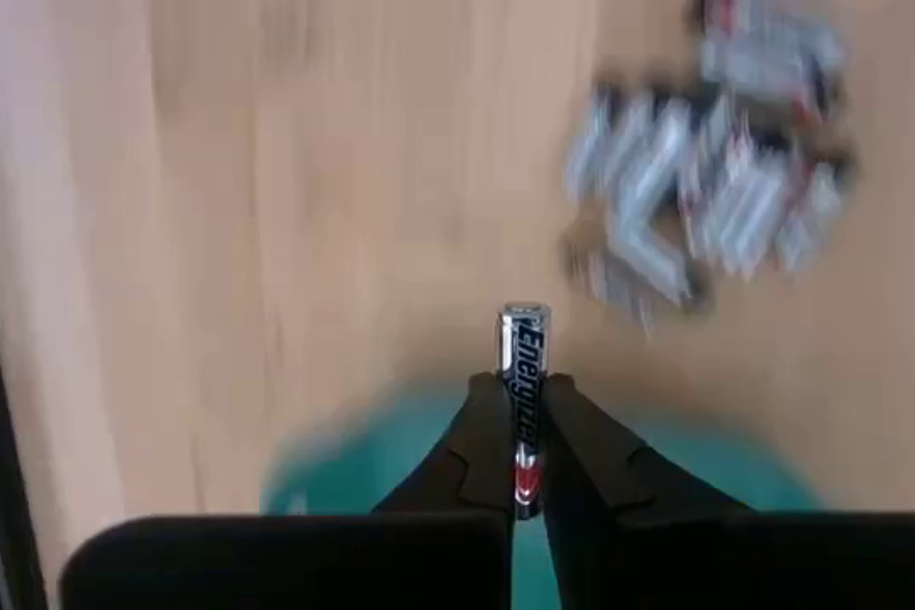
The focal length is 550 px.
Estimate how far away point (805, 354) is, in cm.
21.6
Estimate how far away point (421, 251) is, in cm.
23.4
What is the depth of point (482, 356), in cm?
24.2
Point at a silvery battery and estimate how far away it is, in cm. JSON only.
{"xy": [522, 316], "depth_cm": 9.7}
